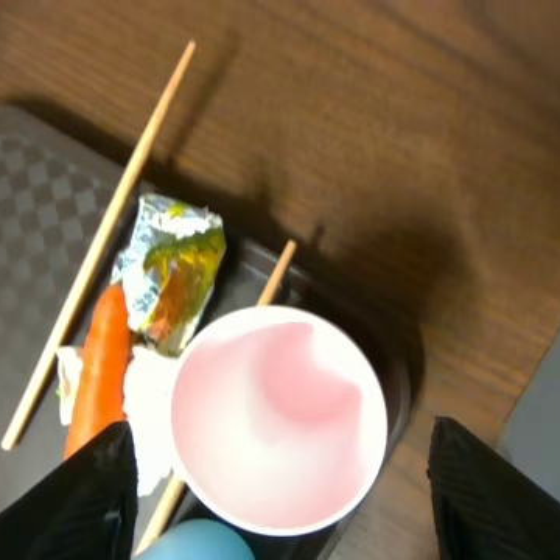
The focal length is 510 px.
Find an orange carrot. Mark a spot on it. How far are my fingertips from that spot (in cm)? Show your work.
Where the fingertips would meet: at (286, 463), depth ≈ 9.5 cm
Orange carrot: at (97, 413), depth ≈ 24.9 cm
Ahead = object depth - fingertip depth = 24.9 - 9.5 = 15.4 cm
Right of the fingertips ≈ -9.4 cm
Down from the fingertips ≈ 3.2 cm
Straight-line distance = √(ahead² + right² + down²) = √(15.4² + (-9.4)² + 3.2²) = 18.3 cm
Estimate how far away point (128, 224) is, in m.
0.269
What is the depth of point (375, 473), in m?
0.163
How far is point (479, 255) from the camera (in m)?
0.239
